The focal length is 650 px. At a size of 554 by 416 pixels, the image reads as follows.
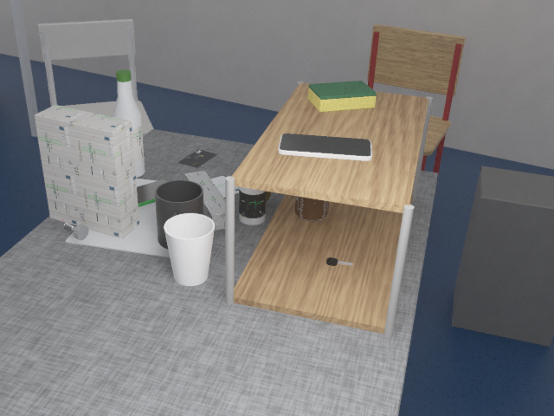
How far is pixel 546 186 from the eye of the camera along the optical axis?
7.498ft

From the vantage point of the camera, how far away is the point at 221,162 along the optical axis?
150.6 centimetres

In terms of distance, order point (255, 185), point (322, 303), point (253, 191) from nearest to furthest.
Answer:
point (255, 185), point (322, 303), point (253, 191)

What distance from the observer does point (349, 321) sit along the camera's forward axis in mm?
1012

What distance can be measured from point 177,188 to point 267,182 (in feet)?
1.042

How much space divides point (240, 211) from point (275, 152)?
26.8 cm

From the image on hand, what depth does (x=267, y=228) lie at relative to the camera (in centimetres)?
123.9

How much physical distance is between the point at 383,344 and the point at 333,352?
0.259 feet

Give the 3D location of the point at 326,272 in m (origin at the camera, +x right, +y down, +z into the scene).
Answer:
(0.086, 0.111, 1.121)

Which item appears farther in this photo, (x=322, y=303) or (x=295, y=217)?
(x=295, y=217)

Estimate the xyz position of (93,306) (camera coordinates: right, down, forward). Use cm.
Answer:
(-29.6, 15.8, 103.2)

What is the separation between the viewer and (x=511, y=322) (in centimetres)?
240.2

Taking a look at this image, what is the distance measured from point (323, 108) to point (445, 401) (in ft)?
4.434

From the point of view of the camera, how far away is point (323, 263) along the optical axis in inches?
45.03

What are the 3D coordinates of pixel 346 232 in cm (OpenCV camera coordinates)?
(13.2, 4.7, 123.8)

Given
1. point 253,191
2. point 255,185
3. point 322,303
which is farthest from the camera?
point 253,191

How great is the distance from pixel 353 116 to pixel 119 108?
499 millimetres

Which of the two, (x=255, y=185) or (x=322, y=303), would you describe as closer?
(x=255, y=185)

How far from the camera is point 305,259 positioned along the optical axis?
45.40 inches

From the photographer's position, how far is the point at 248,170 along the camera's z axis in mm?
969

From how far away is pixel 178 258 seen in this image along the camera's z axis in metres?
1.057

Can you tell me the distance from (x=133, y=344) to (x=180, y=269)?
0.524ft
